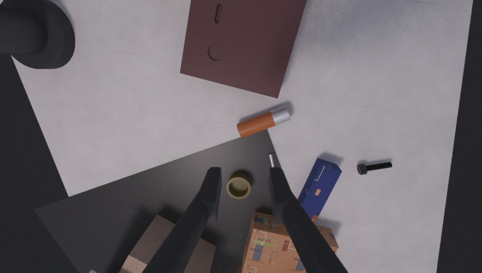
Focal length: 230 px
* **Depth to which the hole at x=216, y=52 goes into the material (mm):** 3
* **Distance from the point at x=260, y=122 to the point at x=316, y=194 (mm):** 128
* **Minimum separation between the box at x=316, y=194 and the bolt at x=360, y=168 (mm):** 28
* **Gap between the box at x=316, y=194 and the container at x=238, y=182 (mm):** 74
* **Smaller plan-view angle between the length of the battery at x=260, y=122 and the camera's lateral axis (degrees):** 22
